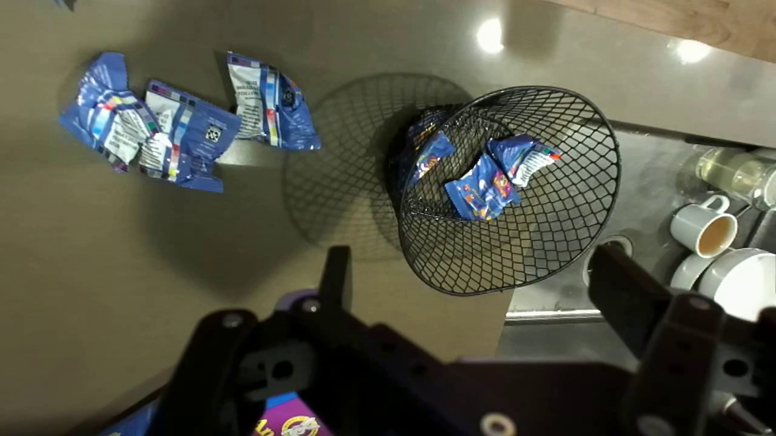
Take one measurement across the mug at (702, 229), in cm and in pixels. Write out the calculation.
Real size ≈ 8.5 cm
Edge pixels: (694, 253), (710, 208)
Size in pixels = √((710 - 694)² + (253 - 208)²) = 48 px
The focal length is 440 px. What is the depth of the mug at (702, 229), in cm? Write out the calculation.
Depth = focal length · real size / size in pixels = 440 · 8.5 / 48 = 77.9 cm
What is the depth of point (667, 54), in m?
0.467
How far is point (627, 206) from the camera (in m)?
0.795
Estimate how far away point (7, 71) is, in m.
0.310
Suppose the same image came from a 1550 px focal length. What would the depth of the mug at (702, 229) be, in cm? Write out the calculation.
Depth = focal length · real size / size in pixels = 1550 · 8.5 / 48 = 274.5 cm
